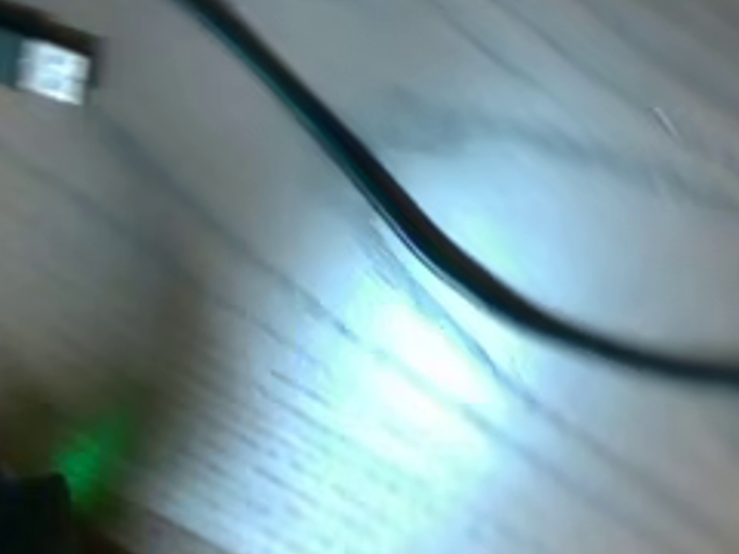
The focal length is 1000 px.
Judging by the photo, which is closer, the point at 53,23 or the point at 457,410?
the point at 53,23

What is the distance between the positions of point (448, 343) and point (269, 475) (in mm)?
68

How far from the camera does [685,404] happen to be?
23.2cm

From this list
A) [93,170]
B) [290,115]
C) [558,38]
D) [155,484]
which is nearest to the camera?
[558,38]

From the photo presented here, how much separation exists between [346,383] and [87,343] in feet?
0.226

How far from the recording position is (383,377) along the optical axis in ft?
0.817

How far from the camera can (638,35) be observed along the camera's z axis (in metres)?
0.192

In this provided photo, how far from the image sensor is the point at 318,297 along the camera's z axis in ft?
0.795

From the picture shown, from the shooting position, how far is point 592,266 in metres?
0.220

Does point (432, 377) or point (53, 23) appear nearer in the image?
point (53, 23)

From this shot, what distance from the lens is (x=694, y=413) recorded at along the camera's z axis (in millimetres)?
232

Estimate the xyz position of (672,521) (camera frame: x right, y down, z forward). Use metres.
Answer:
(0.075, 0.060, 0.249)

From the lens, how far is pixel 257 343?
25.4 cm

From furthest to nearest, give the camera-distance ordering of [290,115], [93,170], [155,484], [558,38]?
[155,484]
[93,170]
[290,115]
[558,38]

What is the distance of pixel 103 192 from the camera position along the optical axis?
243 millimetres

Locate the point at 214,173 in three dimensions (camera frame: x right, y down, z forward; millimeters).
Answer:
(-35, -24, 233)

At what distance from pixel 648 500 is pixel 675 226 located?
0.076m

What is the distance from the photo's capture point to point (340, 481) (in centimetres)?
27.0

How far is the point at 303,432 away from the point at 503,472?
0.052 metres

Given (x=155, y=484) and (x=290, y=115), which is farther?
(x=155, y=484)

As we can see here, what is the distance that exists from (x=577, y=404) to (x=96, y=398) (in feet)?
0.417

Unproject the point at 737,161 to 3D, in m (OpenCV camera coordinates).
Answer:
(0.076, -0.024, 0.199)

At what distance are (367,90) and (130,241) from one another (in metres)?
0.074
